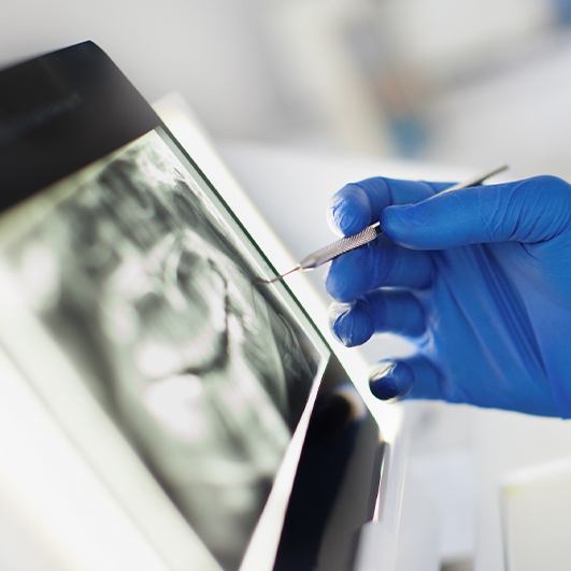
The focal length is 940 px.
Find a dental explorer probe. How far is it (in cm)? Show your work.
Location: (367, 233)
Edge pixels: (266, 283), (504, 165)
Apparent size = √((504 - 266)² + (283 - 165)²) = 266 px
Real size ≈ 13.0 cm
Distance from the camera = focal length · real size / apparent size = 940 · 13.0 / 266 = 45.9 cm
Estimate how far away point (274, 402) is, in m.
0.425
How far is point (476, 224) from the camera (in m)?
0.475
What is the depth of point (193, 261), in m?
0.415
